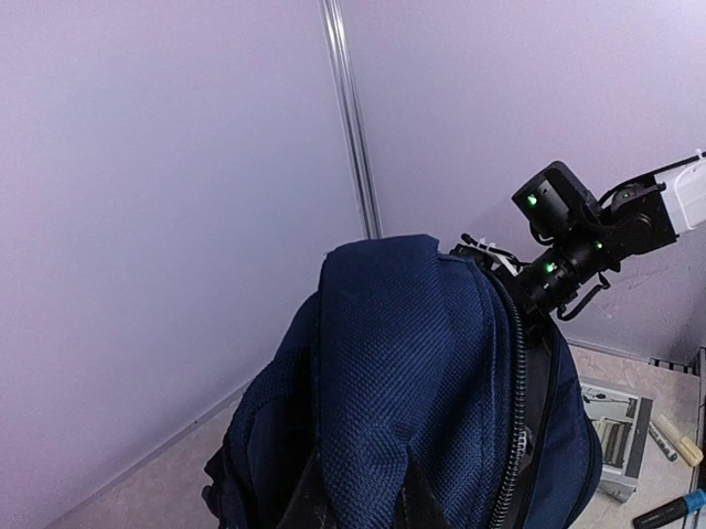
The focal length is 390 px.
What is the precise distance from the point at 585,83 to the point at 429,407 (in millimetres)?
604

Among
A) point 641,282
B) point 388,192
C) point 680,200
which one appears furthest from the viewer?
point 388,192

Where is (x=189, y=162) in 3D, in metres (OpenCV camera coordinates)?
(-0.255, -0.159, 0.553)

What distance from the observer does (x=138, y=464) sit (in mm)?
531

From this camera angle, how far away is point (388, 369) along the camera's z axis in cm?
8.3

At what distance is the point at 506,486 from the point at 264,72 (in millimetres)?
700

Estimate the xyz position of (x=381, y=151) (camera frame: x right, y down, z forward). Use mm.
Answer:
(58, -242, 805)

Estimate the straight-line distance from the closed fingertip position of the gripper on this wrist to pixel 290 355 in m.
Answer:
0.033

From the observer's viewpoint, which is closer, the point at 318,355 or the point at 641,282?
the point at 318,355

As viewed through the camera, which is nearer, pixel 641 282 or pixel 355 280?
pixel 355 280

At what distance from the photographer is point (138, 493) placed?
0.465 m

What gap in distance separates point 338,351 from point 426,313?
2.4cm

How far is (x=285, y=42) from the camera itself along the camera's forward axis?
64.1 cm

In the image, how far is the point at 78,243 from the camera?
1.452 ft

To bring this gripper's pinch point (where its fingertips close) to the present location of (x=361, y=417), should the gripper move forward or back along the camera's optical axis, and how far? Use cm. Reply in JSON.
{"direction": "back", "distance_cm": 2.0}

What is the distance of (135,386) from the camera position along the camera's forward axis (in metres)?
0.529

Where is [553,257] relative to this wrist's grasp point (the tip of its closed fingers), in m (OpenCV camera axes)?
(0.203, -0.059, 0.271)

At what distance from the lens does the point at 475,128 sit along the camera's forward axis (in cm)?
63.9

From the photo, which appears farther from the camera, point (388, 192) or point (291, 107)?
point (388, 192)

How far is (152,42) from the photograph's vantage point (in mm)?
462

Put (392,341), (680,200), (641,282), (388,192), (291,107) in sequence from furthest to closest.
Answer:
(388,192)
(291,107)
(641,282)
(680,200)
(392,341)

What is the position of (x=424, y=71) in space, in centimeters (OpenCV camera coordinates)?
(13.0, -35.9, 65.2)

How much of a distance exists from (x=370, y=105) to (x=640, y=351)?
732 mm

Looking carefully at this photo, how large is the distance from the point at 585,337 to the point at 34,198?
37.15 inches

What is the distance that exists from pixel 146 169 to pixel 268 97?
0.260 m

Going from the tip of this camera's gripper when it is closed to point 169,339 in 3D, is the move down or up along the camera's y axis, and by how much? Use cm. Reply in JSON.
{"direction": "down", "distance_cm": 6.9}

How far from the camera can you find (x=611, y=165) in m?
0.506
